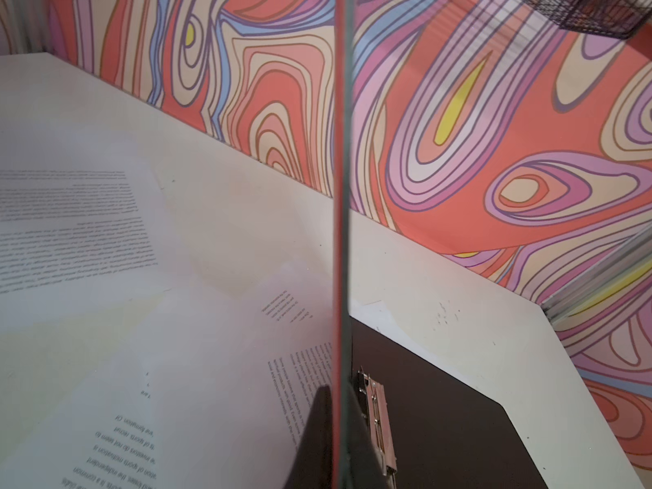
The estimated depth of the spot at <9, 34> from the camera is 483 millimetres.
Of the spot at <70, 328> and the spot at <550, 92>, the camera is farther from the spot at <550, 92>.
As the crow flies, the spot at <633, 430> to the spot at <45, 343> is 810 millimetres.
